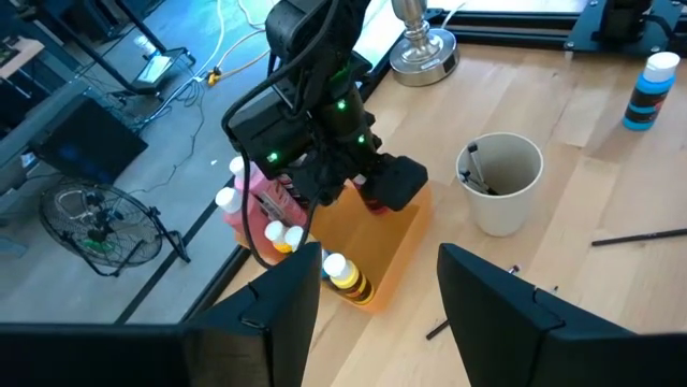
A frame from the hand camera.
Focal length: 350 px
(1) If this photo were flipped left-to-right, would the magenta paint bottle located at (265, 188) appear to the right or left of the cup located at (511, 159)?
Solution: Right
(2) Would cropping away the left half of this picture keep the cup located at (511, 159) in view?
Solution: Yes
